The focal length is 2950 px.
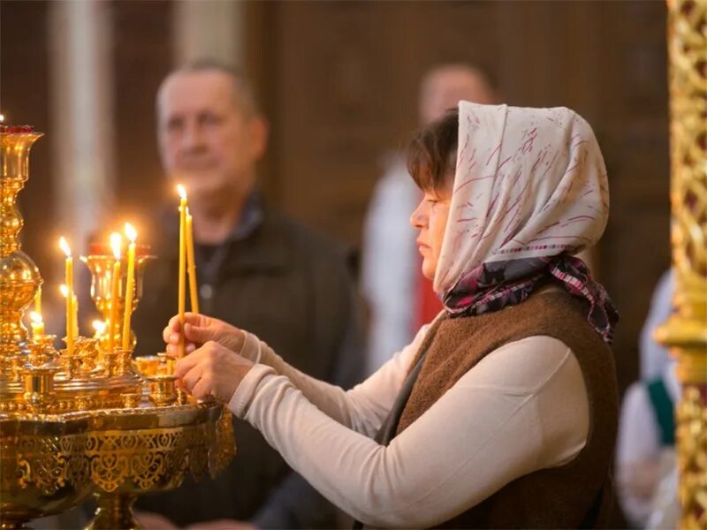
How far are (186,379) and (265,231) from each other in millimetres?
2933

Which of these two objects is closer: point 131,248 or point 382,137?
point 131,248

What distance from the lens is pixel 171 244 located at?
6.72 meters

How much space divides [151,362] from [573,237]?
668 mm

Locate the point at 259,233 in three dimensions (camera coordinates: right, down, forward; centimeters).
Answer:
(-22, -7, 689)

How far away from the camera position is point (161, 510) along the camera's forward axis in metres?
6.07

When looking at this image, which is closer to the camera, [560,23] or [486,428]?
[486,428]

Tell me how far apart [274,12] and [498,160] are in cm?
984

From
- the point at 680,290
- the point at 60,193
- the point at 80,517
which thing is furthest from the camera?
the point at 60,193

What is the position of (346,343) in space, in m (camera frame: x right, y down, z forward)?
(-0.02, 0.18, 6.75)

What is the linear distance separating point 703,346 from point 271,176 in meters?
10.8

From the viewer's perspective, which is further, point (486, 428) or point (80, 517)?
point (80, 517)

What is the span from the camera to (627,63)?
44.6 ft

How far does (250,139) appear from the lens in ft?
23.4

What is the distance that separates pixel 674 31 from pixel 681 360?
0.37m

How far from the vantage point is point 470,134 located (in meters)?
4.20

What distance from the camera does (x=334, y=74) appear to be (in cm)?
1398

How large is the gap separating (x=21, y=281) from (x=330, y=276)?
2.90 metres

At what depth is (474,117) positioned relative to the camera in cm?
423

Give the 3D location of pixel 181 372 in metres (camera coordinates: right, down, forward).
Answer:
(-0.23, 0.15, 4.01)

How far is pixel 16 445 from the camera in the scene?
145 inches

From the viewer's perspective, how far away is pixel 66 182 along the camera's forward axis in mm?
13362

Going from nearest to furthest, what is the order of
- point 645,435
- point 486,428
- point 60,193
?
1. point 486,428
2. point 645,435
3. point 60,193
